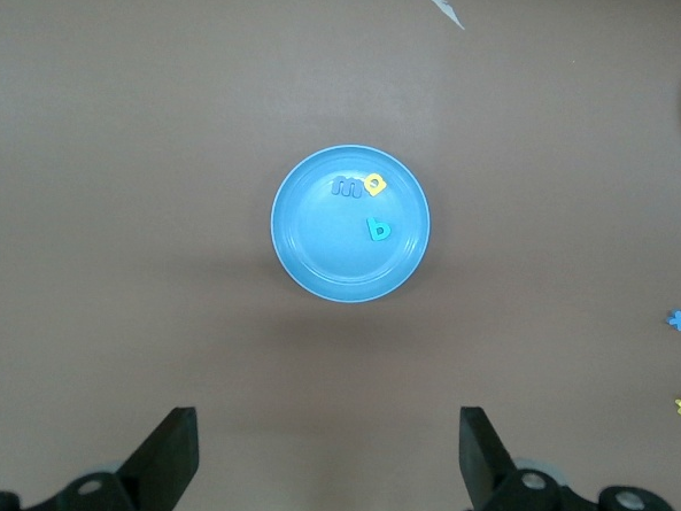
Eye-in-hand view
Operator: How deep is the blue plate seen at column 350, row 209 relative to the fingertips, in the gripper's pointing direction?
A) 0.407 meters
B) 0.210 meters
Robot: A)
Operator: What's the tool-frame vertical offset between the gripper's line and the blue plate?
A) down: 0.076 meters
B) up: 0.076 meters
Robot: B)
